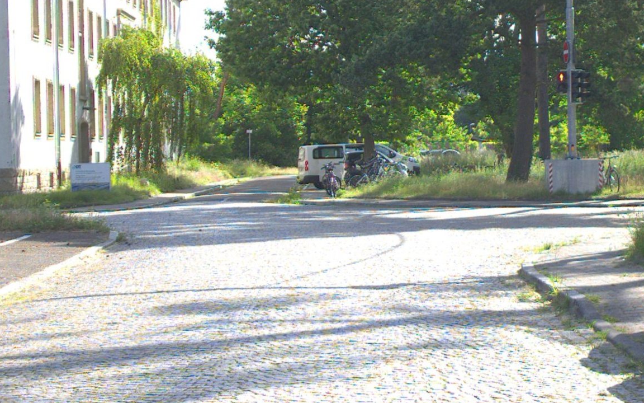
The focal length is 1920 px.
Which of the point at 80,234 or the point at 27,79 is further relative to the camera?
the point at 27,79

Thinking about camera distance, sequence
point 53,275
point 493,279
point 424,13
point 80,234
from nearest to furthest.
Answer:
1. point 493,279
2. point 53,275
3. point 80,234
4. point 424,13

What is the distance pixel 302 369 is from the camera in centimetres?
1315

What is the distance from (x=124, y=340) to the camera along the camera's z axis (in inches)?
610

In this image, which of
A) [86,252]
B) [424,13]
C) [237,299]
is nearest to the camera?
[237,299]

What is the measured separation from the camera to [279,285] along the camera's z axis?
2132 centimetres

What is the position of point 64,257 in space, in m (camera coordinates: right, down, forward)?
(-3.78, 0.81, 28.21)

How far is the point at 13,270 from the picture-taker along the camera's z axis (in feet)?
83.3

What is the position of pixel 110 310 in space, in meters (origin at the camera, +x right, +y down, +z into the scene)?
(-2.04, 1.04, 18.53)

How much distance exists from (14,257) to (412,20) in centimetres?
4233

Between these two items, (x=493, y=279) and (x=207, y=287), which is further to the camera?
(x=493, y=279)

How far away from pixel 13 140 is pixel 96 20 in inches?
663

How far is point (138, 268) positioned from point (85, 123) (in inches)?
1997

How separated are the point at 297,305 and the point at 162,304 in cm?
146

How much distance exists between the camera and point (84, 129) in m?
75.5

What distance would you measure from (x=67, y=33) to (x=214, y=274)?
162 ft

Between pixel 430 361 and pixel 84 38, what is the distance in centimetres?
6344

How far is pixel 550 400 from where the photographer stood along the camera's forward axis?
11.6m

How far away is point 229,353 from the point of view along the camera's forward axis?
562 inches

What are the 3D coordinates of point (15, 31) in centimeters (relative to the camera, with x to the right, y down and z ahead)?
(-1006, -554, 6309)

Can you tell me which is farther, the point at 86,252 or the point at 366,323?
the point at 86,252

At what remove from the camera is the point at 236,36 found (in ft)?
232

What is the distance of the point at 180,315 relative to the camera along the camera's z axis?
17771 mm
